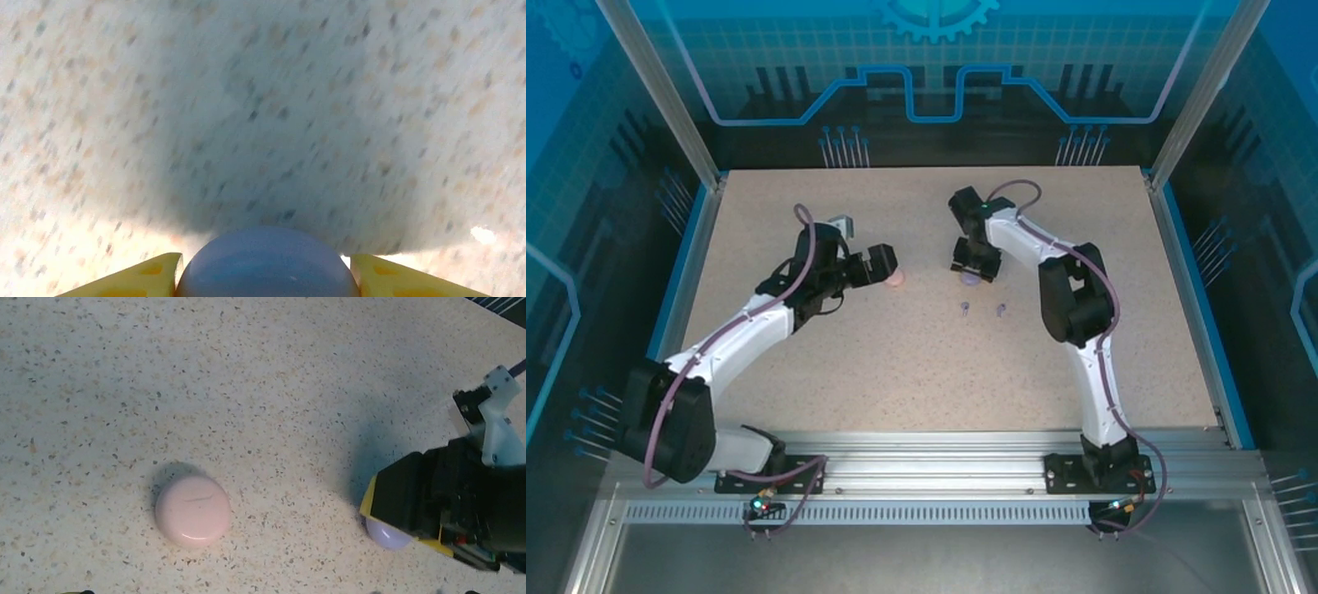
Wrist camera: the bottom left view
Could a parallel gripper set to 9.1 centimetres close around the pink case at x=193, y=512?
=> Yes
